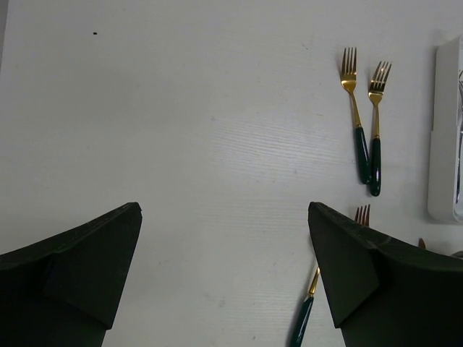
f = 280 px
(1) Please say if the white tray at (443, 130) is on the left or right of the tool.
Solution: Right
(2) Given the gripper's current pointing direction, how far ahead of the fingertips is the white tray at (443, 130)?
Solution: 229 millimetres
